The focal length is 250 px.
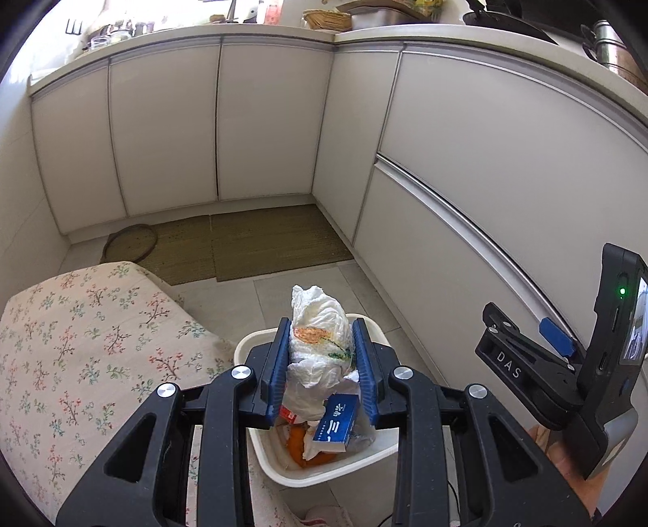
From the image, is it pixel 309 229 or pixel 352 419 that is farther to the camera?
pixel 309 229

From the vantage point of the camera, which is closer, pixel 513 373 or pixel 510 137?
pixel 513 373

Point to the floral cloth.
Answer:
(81,345)

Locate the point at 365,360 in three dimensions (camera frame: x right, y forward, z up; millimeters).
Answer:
(16, 90, -37)

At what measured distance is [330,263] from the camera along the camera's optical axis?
0.893 metres

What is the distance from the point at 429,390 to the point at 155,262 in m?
0.937

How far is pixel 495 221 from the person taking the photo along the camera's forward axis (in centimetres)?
35.2

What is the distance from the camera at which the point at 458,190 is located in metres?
0.413

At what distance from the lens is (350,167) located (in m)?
0.758

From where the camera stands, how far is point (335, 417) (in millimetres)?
375

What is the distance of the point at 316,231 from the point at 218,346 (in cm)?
73.6

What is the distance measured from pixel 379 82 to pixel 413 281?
0.541 m

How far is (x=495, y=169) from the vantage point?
32.6 centimetres

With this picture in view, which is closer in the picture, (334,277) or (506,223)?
(506,223)

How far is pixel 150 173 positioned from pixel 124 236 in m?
0.310

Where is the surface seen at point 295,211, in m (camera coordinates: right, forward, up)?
(-0.126, 1.107, 0.241)

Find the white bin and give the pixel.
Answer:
(244, 345)

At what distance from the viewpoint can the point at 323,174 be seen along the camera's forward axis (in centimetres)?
95.0

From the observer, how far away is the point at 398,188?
57.1 centimetres
